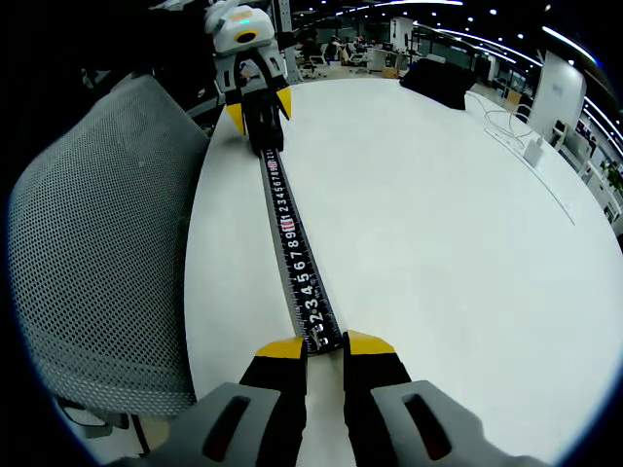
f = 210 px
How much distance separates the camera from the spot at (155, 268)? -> about 15.8 cm
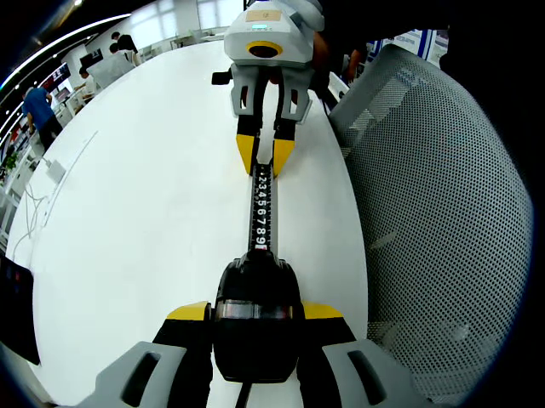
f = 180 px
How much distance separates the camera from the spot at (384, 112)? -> about 18.8 cm
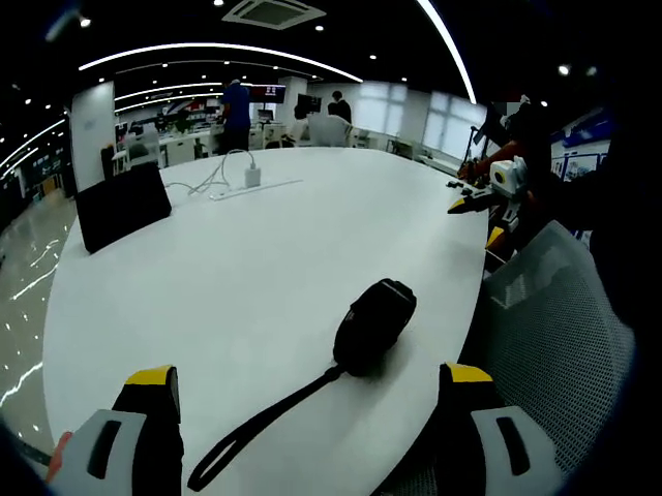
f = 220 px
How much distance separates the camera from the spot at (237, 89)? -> about 187.9 cm
